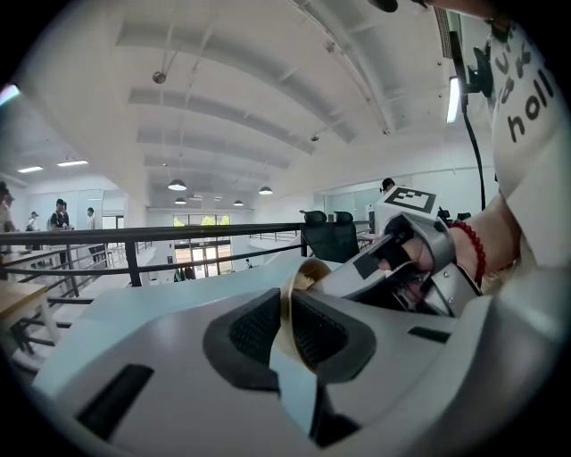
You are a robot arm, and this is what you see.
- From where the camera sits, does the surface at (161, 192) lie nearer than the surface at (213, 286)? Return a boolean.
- false
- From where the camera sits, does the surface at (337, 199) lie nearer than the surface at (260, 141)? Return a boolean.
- false
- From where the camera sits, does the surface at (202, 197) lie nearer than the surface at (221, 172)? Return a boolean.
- false
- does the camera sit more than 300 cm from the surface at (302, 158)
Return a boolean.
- true
